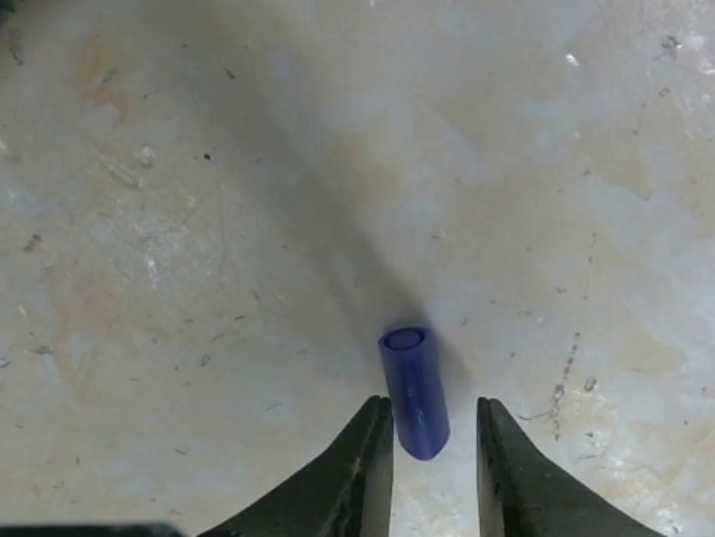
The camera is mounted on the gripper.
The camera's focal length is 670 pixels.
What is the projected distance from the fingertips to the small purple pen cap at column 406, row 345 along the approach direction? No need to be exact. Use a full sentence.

The small purple pen cap at column 406, row 345 is 10 mm ahead.

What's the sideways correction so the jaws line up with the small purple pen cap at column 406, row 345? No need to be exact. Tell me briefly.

Just about 6 mm to the left.

